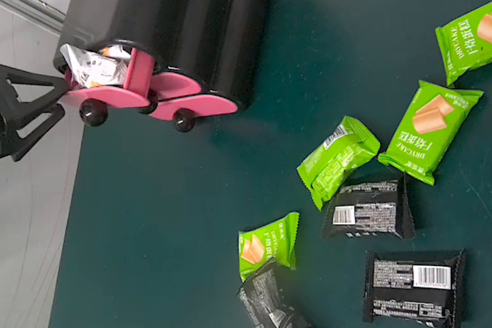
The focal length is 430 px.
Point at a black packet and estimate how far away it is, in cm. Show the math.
Position in the image: (415, 282)
Opposite edges: (365, 284), (463, 290)
Span in pixels = √((463 - 365)² + (290 - 284)²) = 98 px
True span ≈ 7.1 cm
Depth = focal length × true span / span in pixels = 430 × 7.1 / 98 = 31.2 cm
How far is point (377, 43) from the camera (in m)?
0.421
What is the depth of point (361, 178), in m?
0.395
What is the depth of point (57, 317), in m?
0.732
